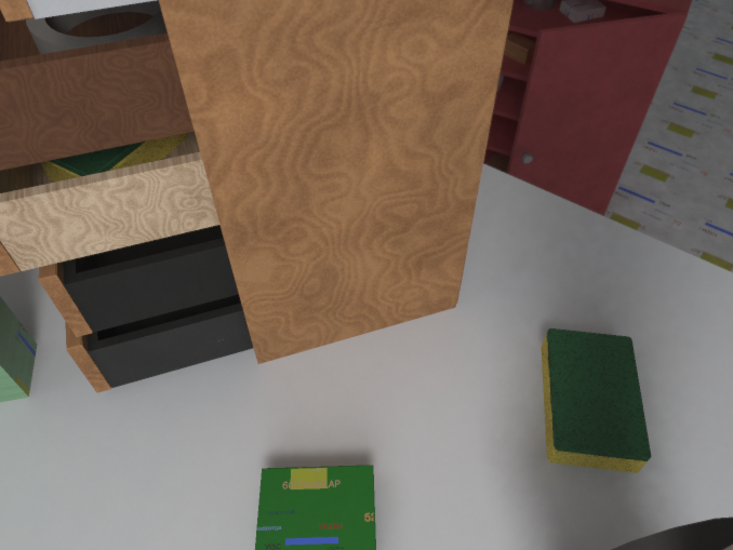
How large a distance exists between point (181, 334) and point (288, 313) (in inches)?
3.52

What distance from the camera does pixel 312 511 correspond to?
45.1 centimetres

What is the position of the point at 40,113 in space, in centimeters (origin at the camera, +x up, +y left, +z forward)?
(8.7, 17.5, 33.2)

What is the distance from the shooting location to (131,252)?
1.716 ft

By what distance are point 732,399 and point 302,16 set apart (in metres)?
0.48

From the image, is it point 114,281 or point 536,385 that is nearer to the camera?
point 114,281

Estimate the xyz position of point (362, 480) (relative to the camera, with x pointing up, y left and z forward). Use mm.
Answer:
(-154, 3, 465)

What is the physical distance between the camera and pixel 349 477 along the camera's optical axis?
1.530 ft

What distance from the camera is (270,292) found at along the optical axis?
0.49 metres

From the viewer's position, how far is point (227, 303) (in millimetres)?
590

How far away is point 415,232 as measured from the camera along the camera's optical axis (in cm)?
49.2

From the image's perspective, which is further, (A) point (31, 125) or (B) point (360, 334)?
(B) point (360, 334)

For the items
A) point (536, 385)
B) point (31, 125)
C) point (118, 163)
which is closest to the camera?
point (31, 125)

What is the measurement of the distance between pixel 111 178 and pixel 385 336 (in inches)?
11.39

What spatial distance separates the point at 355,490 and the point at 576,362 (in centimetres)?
21.5

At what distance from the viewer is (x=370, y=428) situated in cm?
52.1

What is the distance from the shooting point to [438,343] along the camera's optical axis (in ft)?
1.88
